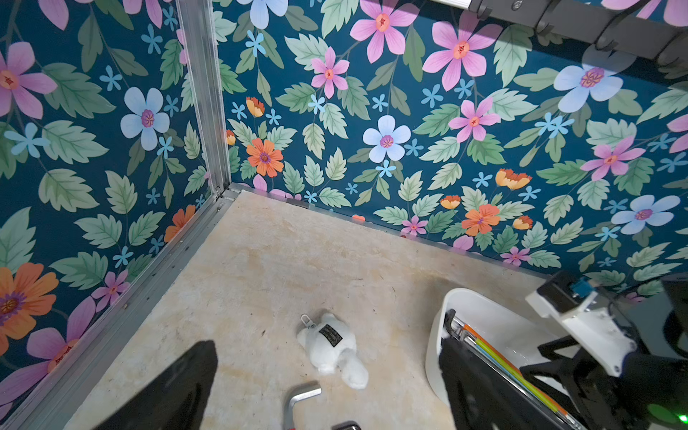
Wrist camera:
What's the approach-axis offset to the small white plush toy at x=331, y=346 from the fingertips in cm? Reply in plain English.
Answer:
Around 15.0 cm to go.
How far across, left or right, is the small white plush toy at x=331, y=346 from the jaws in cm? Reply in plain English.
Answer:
Something like 0.2 cm left.
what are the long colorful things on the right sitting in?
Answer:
a white bin
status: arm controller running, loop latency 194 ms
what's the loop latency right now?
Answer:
194 ms
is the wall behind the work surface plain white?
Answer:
no, it's dark blue with flowers
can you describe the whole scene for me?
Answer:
a pale, stone-look work surface is surrounded by dark blue walls covered in pink, orange and light blue flowers with green leaves. a small white object with a dark label lies near the middle, with a bent metal piece close to the bottom edge. on the right there's a white container holding some long thin items, and part of a robot arm or gripper reaches in beside it.
